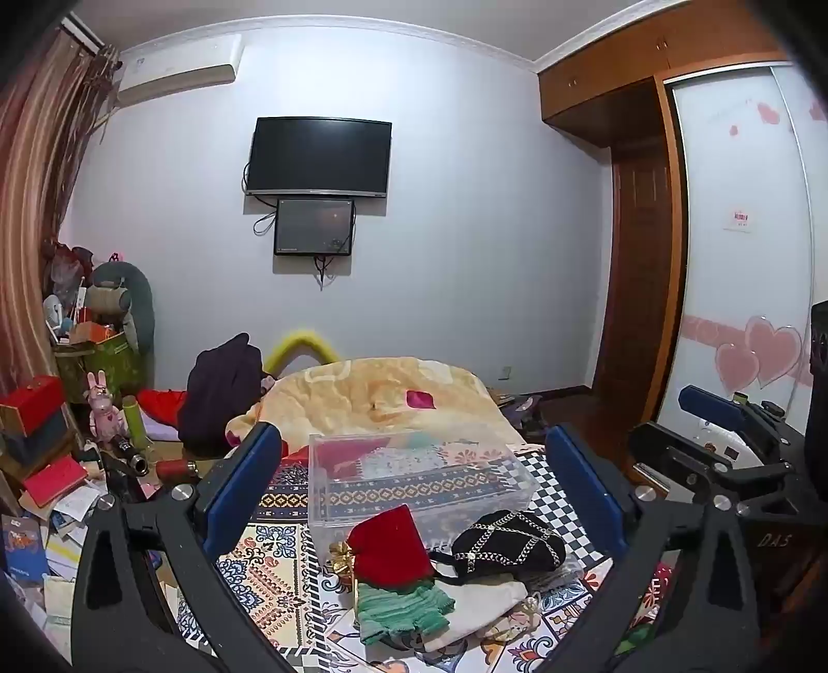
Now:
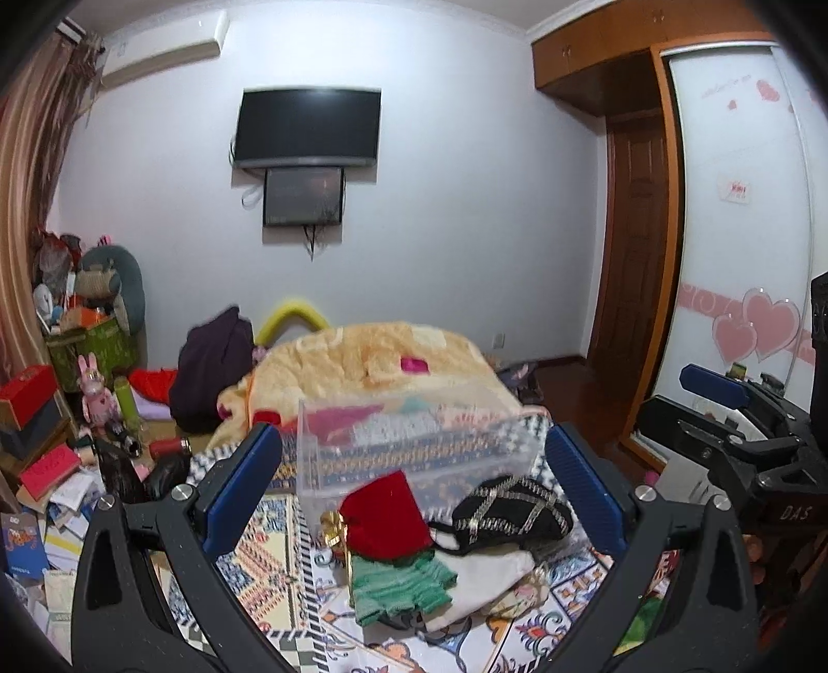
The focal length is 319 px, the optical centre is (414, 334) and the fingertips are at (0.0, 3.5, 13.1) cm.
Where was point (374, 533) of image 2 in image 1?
[379, 562]
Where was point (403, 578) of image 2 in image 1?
[405, 603]
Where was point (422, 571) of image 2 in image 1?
[422, 597]
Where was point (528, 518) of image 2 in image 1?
[522, 551]
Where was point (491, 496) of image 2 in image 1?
[490, 530]
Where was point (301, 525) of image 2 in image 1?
[309, 552]
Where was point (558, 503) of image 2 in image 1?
[552, 536]
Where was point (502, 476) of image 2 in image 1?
[501, 511]
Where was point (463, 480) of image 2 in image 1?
[465, 515]
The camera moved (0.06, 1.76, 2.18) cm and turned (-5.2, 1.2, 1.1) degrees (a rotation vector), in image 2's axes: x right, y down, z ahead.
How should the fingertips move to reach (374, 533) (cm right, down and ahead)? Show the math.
In image 1: (379, 562)
Lens distortion: too large to triangulate
Estimated depth ≈ 21.1 cm
Right of the camera ≈ -3.1 cm
Down from the camera ≈ 15.4 cm
From the fingertips = (right, down, depth) - fingertips = (-3.1, 15.4, 21.1) - (0.0, 3.5, 13.1) = (-3.1, 11.9, 8.0) cm
Would the fingertips close on that exact spot? no
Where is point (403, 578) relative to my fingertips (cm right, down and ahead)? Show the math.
In image 1: (405, 603)
Lens distortion: too large to triangulate
Estimated depth ≈ 18.7 cm
Right of the camera ≈ -0.8 cm
Down from the camera ≈ 18.3 cm
From the fingertips = (right, down, depth) - fingertips = (-0.8, 18.3, 18.7) - (0.0, 3.5, 13.1) = (-0.8, 14.8, 5.6) cm
Would the fingertips close on that exact spot? no
